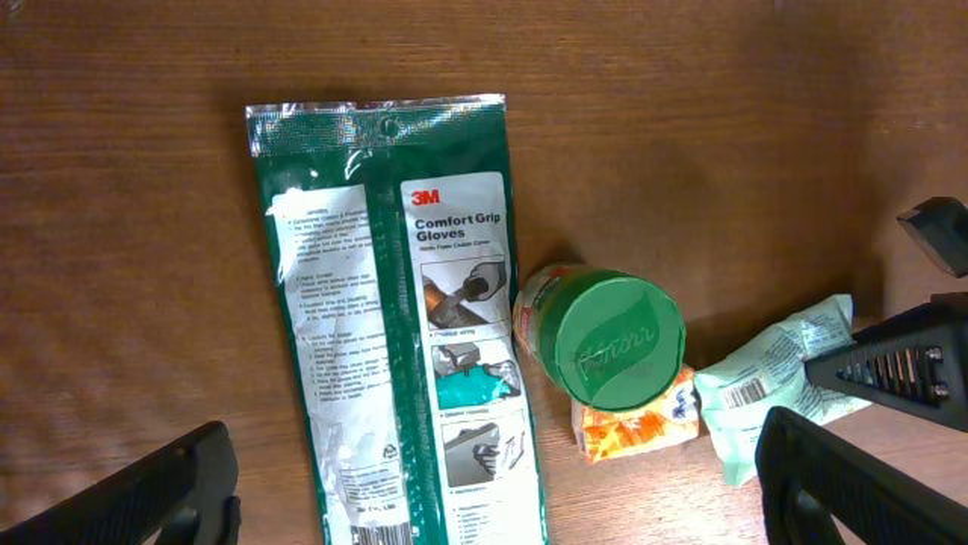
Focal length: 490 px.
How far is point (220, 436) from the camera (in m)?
0.091
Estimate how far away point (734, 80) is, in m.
0.315
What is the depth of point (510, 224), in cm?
29.4
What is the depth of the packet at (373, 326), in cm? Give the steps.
True span ≈ 12.4 cm
Opposite edges: (289, 335), (509, 313)
Apparent span = sqrt((509 - 289)^2 + (335 - 313)^2) = 221 px
Distance = focal length * true span / apparent span = 490 * 12.4 / 221 = 27.5 cm
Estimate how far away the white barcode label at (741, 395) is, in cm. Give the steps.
True span ≈ 2.5 cm
Opposite edges: (726, 402), (762, 386)
Apparent span = sqrt((762 - 726)^2 + (402 - 386)^2) = 39 px
Distance = focal length * true span / apparent span = 490 * 2.5 / 39 = 31.4 cm
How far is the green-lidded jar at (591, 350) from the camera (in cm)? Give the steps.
True span ≈ 6.1 cm
Opposite edges: (576, 399), (618, 272)
Apparent span = sqrt((618 - 576)^2 + (399 - 272)^2) = 134 px
Distance = focal length * true span / apparent span = 490 * 6.1 / 134 = 22.3 cm
